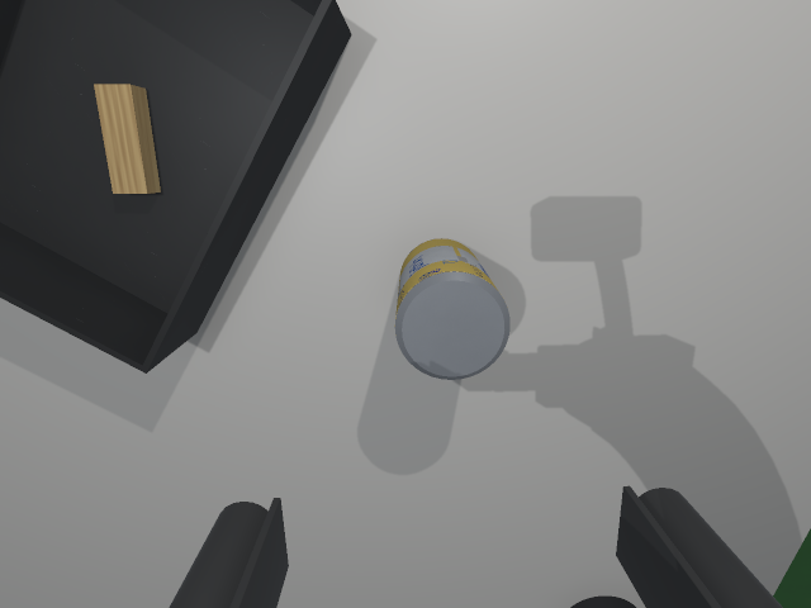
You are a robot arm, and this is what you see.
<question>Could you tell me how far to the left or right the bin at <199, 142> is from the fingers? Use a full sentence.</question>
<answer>To be in line with the bin, the fingertips should slide 163 mm to the left.</answer>
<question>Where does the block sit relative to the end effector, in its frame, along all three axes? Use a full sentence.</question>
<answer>Reaching the block means the fingers travel 205 mm to the left, 111 mm up and 253 mm forward.</answer>
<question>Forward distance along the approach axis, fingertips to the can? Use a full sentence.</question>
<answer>The gripper's remaining advance to be level with the can is 151 mm.</answer>
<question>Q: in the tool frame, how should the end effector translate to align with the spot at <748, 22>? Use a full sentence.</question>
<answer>The sideways and vertical offset from the gripper's axis to the spot at <748, 22> is 229 mm to the right and 188 mm up.</answer>
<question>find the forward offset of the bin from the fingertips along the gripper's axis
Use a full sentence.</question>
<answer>The axial distance from the jaws to the bin is 271 mm.</answer>
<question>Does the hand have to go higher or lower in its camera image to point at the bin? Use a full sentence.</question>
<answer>Seen from the hand camera, aiming at the bin calls for a shift up.</answer>
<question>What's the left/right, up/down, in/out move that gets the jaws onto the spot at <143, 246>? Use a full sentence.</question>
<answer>Using the gripper's own axes, the move from the fingertips to the spot at <143, 246> is 218 mm to the left, 31 mm up and 275 mm forward.</answer>
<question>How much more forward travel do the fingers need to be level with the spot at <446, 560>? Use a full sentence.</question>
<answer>Only counting the approach direction, the spot at <446, 560> is forward of the fingertip plane by 285 mm.</answer>
